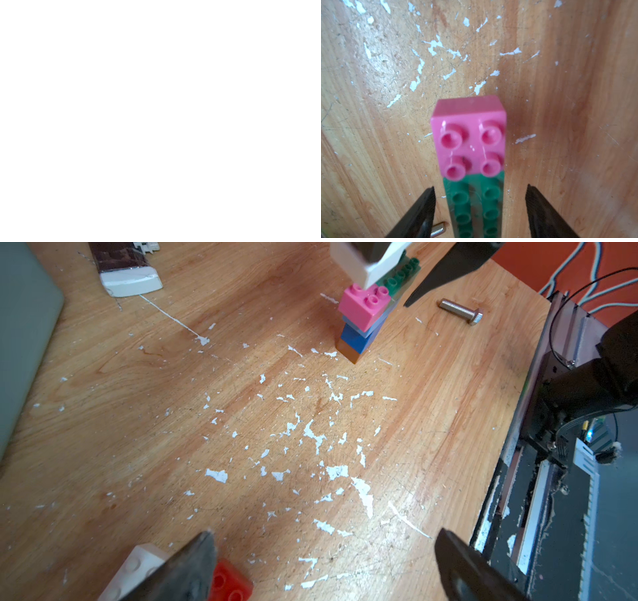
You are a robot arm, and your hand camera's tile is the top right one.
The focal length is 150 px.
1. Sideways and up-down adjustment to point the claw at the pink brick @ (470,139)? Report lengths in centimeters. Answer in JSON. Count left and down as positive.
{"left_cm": 0.5, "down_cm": -4.8}
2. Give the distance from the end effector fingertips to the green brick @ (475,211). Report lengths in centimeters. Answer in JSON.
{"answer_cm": 1.3}
